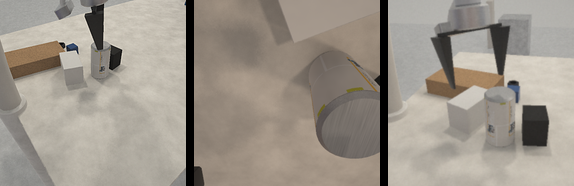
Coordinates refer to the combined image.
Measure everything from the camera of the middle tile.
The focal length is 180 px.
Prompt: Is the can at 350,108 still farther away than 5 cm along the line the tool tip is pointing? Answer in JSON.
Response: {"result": false}

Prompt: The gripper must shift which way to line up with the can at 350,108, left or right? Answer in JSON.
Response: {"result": "right"}

